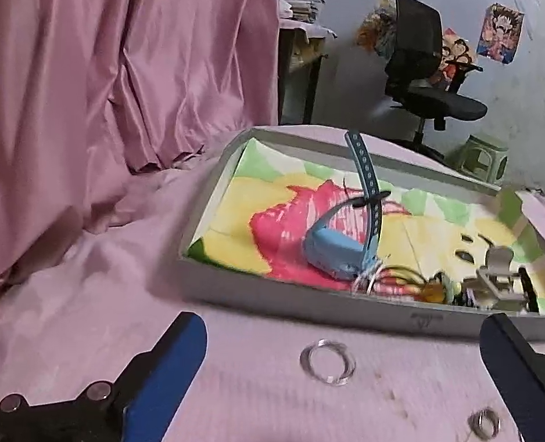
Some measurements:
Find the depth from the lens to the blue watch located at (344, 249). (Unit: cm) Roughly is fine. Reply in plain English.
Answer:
Roughly 29 cm.
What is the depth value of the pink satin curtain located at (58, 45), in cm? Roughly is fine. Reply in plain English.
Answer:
Estimated at 34 cm.
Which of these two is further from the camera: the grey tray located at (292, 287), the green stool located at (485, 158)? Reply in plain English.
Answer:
The green stool is the more distant one.
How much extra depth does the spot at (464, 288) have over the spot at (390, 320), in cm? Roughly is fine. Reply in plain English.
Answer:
It's 4 cm farther away.
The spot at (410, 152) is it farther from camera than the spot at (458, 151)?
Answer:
No.
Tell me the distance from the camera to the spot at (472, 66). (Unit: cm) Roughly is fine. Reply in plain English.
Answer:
It's 181 cm away.
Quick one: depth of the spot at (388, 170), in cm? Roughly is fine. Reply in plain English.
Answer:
I'd estimate 46 cm.
